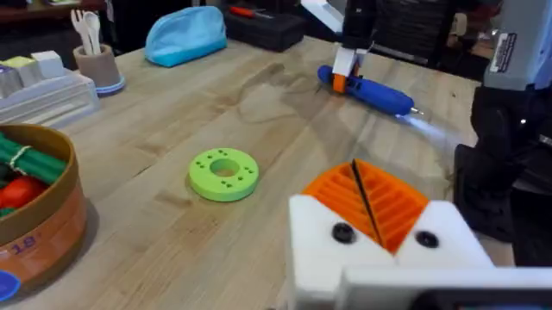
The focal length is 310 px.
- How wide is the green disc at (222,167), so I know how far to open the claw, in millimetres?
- around 85mm
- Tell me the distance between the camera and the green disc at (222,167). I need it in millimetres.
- around 420mm
